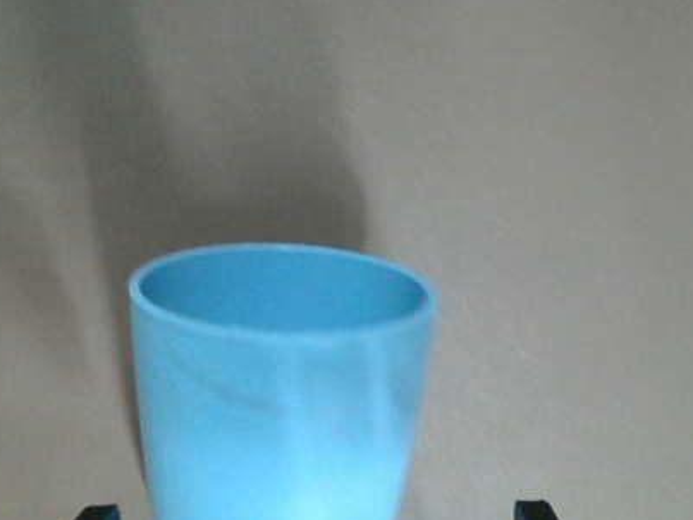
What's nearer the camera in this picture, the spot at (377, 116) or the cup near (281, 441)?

The cup near (281, 441)

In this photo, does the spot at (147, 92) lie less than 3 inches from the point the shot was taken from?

No

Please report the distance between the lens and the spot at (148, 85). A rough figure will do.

8 inches

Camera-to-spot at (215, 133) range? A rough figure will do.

8 inches

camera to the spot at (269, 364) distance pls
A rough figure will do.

6 inches

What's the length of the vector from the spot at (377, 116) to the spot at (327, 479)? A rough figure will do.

4 inches

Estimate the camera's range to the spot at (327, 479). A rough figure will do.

7 inches

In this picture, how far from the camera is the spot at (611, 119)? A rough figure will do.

9 inches

